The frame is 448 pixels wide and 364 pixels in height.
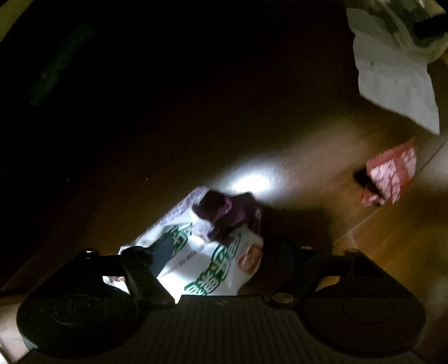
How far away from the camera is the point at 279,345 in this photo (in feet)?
0.139

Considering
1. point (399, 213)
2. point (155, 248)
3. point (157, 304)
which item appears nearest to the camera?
point (157, 304)

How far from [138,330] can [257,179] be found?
0.440 ft

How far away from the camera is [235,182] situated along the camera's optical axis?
0.535ft

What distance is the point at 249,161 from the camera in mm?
161

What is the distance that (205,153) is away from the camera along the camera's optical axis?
0.546 feet

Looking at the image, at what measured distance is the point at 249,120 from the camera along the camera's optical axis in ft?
0.533

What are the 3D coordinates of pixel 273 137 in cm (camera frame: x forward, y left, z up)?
(15.9, -4.1, 3.9)

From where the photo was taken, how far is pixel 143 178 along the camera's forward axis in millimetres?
174

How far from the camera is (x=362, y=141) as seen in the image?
0.147 meters

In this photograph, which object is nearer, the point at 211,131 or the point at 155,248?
the point at 155,248

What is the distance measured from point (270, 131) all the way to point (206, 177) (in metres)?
0.062

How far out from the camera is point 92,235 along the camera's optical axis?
18.3 centimetres

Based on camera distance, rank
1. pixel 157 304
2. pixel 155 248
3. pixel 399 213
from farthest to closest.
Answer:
pixel 399 213 → pixel 155 248 → pixel 157 304

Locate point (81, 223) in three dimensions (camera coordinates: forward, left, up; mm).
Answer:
(185, 150, -39)

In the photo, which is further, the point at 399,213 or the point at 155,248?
the point at 399,213

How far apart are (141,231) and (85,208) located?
0.074 meters

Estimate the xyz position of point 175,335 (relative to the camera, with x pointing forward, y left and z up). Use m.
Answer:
(0.045, 0.013, -0.040)

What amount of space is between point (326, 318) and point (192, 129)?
159 millimetres

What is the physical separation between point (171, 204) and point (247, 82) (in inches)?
4.80

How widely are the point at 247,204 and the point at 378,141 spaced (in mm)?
131

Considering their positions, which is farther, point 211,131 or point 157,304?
point 211,131

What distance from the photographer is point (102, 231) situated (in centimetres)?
18.0
